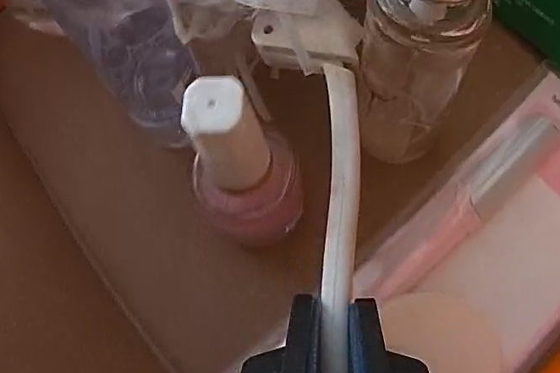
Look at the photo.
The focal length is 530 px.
(1) Which of these is closer to the viewer: the white lid @ <218, 120> or the orange-sided cardboard box @ <78, 292>?
Solution: the white lid
